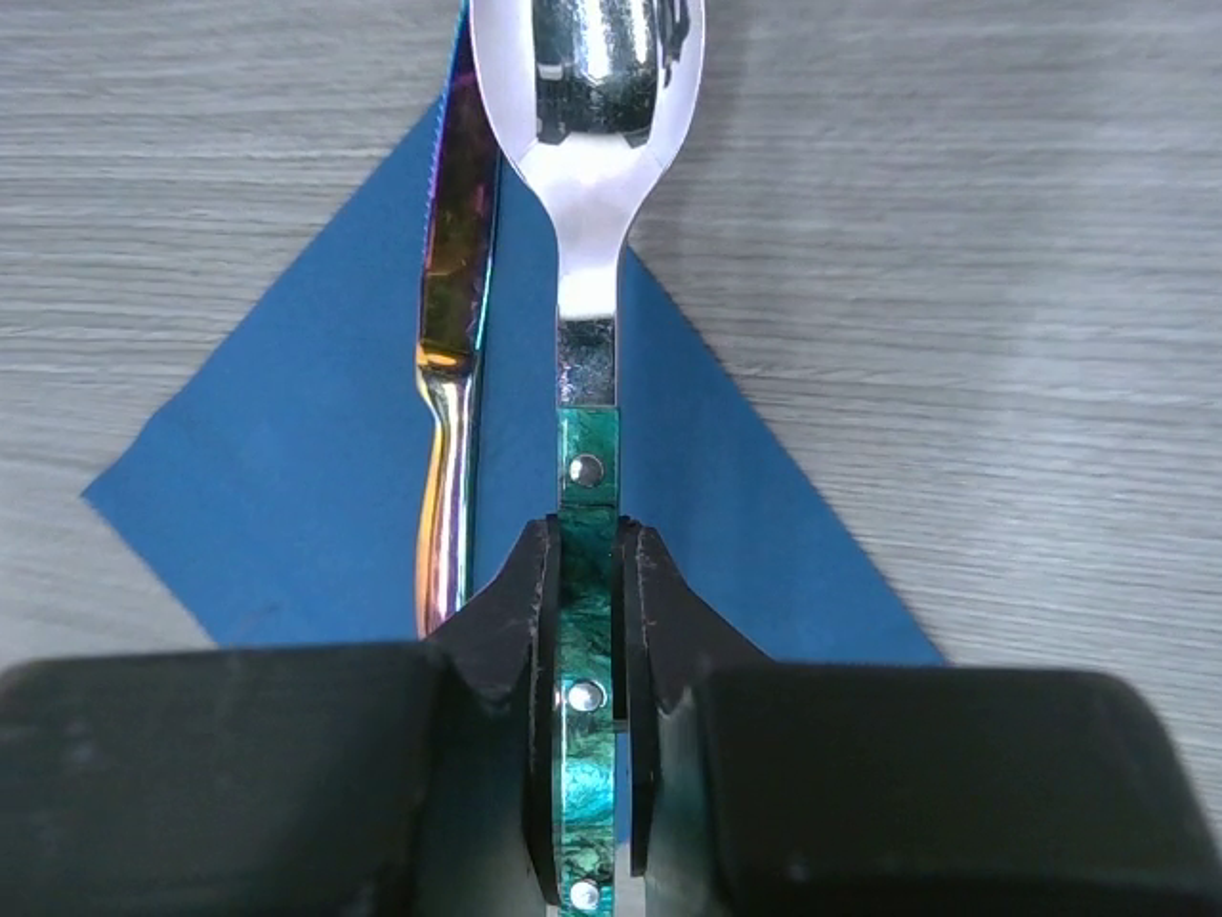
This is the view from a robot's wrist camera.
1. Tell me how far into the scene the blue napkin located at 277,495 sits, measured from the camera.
23.6 centimeters
